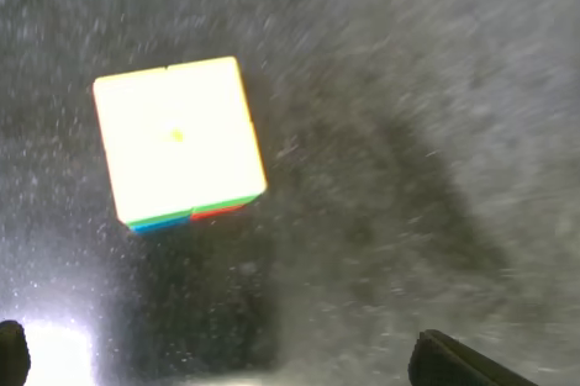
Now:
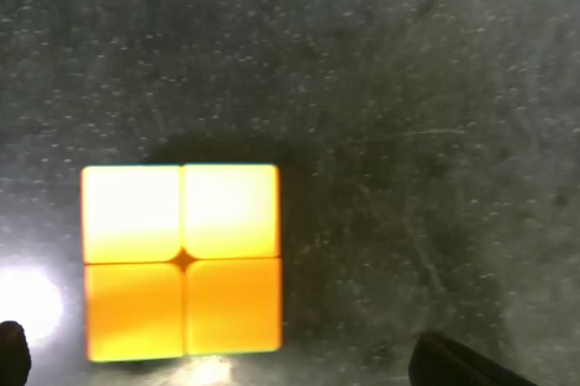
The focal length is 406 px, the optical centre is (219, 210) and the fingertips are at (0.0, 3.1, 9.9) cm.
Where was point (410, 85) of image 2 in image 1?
[331, 19]
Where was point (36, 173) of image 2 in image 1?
[52, 133]
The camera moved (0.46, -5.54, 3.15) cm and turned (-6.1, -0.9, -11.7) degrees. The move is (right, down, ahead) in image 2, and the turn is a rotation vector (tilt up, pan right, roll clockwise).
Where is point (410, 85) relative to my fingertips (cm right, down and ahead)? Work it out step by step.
Same point in image 1: (331, 19)
Lens distortion: small
With the camera's turn undone = (331, 19) rotated by (6.1, 0.9, 11.7) degrees = (388, -8)
Parallax in y = -8 − 85 = -93 px
Pixels from centre = -8 − 210 = -218 px
Depth = (focal length × move down − pixels from centre × move ahead) / parallax = (406 × (-5.54) − (-218) × 3.15) / (-93) = (-2249.24 − (-686.7)) / (-93) = -1562.54 / (-93) = 16.8 cm
Right of the camera = (x − centre x) × depth / focal length = (410 − 219) × 16.8 / 406 = 7.9 cm
Down from the camera = (y − centre y) × depth / focal length = (85 − 210) × 16.8 / 406 = -5.2 cm
Offset = (right, down, depth) − fingertips = (7.9, -5.2, 16.8) − (0.0, 3.1, 9.9) = (7.9, -8.3, 6.9) cm
Would closing now pinch that exact spot? no
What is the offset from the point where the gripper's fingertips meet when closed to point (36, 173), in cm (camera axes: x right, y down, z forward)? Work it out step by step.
Same point in image 1: (52, 133)
Lens distortion: small
With the camera's turn undone = (52, 133) rotated by (6.1, 0.9, 11.7) degrees = (78, 55)
Parallax in y = 55 − 173 = -118 px
Pixels from centre = 55 − 210 = -155 px
Depth = (focal length × move down − pixels from centre × move ahead) / parallax = (406 × (-5.54) − (-155) × 3.15) / (-118) = (-2249.24 − (-488.25)) / (-118) = -1760.99 / (-118) = 14.9 cm
Right of the camera = (x − centre x) × depth / focal length = (36 − 219) × 14.9 / 406 = -6.7 cm
Down from the camera = (y − centre y) × depth / focal length = (173 − 210) × 14.9 / 406 = -1.4 cm
Offset = (right, down, depth) − fingertips = (-6.7, -1.4, 14.9) − (0.0, 3.1, 9.9) = (-6.7, -4.5, 5.0) cm
Would closing now pinch that exact spot? no
